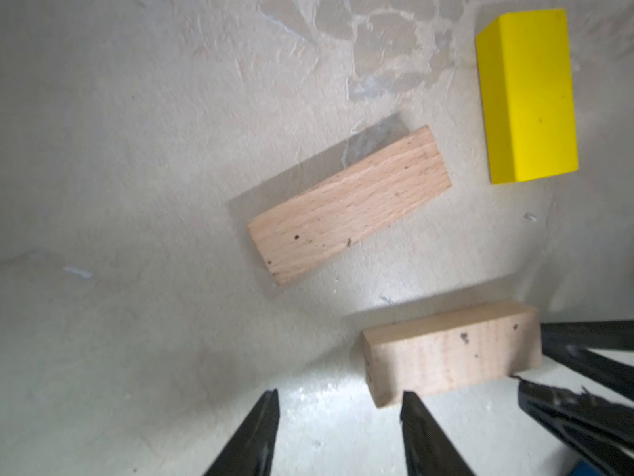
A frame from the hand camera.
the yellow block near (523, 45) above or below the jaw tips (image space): Above.
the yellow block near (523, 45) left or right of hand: Right.
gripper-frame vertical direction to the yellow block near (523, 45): Up.
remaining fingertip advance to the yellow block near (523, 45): 6.0 cm.
